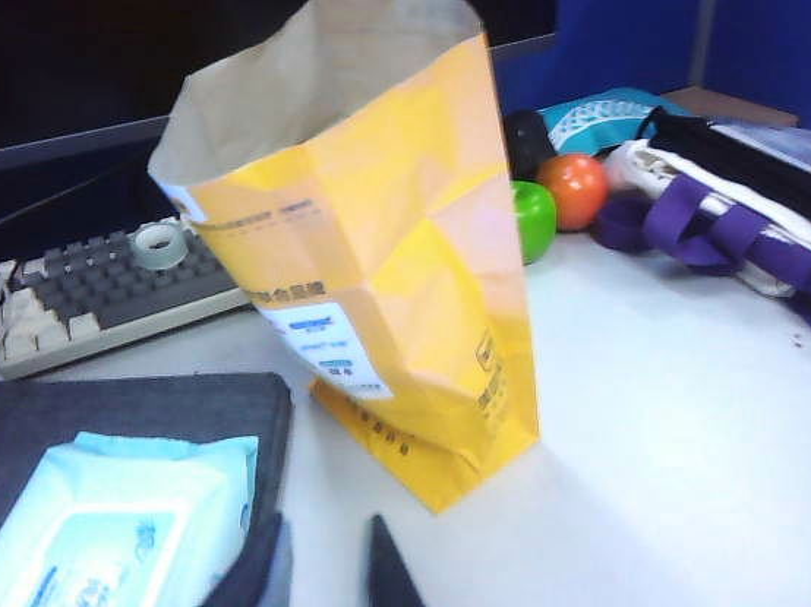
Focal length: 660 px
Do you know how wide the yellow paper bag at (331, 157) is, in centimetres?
13
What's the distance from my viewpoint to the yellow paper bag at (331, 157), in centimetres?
25
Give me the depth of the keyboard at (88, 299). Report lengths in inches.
23
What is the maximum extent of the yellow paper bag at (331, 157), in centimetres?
26
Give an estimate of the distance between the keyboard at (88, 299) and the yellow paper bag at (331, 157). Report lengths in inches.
16
